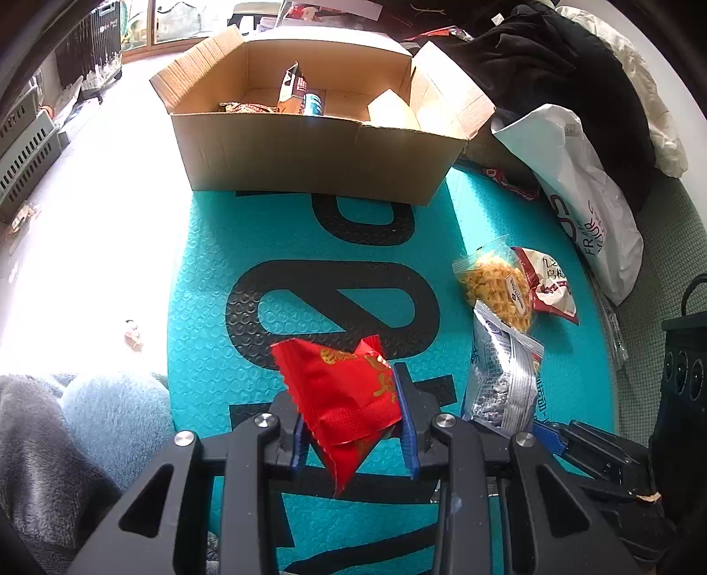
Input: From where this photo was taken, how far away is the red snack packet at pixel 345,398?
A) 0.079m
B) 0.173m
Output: A
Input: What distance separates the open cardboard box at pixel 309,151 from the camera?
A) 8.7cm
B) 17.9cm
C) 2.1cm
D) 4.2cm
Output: B
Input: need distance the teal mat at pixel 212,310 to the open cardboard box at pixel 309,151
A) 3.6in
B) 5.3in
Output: B
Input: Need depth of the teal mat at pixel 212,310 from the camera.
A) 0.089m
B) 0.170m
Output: B
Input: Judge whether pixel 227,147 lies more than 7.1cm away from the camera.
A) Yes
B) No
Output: A
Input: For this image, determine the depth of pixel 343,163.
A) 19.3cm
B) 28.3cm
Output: A
